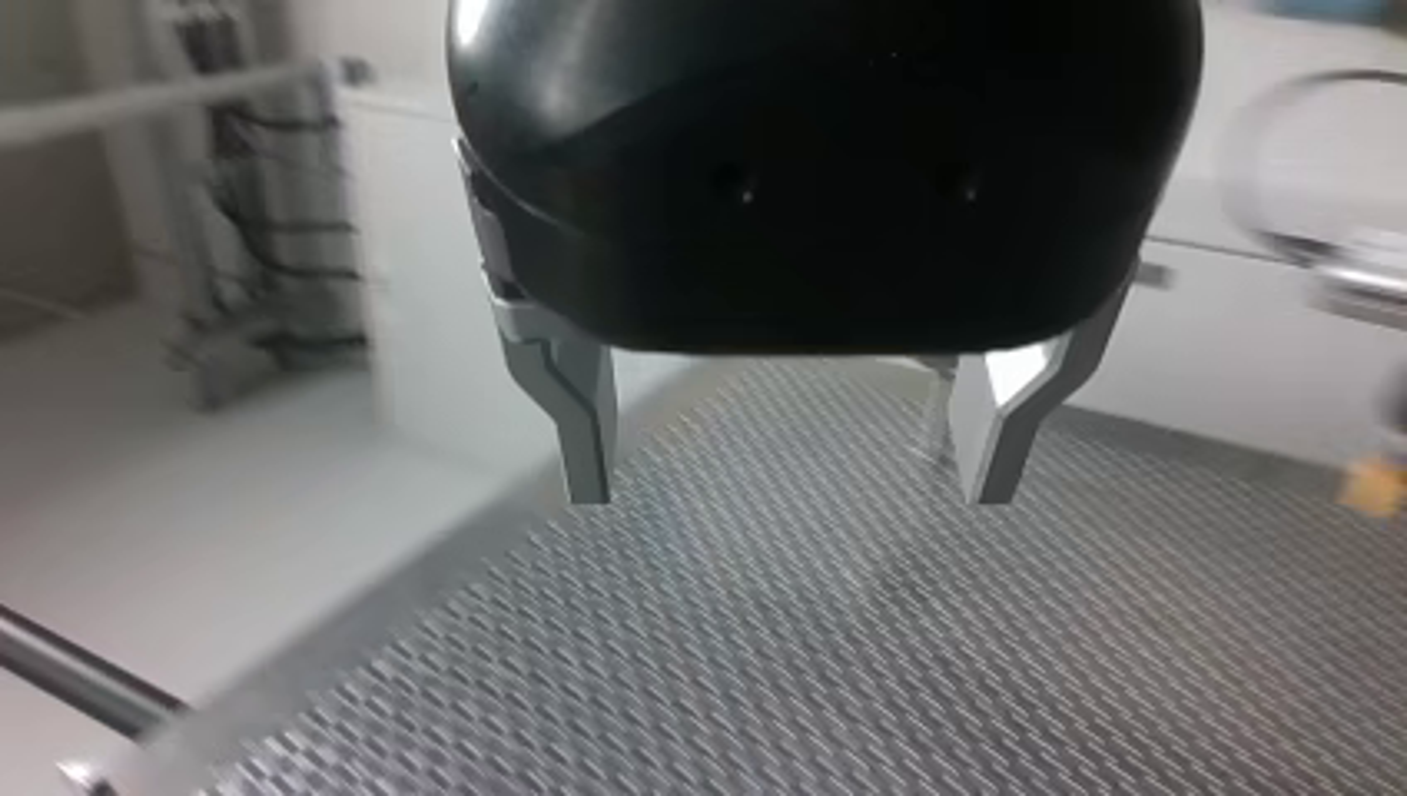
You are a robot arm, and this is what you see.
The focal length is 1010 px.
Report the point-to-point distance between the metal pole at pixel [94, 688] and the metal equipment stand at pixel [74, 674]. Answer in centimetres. 1.8 centimeters
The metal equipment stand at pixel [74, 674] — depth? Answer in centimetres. 57.9 centimeters
